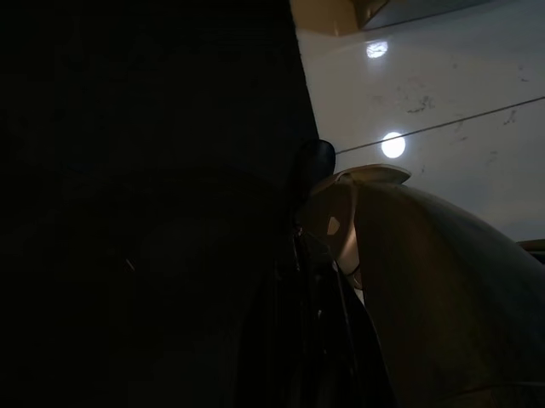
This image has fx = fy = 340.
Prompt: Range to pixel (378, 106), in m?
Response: It's about 0.625 m away.

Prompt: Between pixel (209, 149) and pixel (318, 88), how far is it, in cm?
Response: It's about 22.2 cm.

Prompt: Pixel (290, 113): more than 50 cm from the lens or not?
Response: Yes

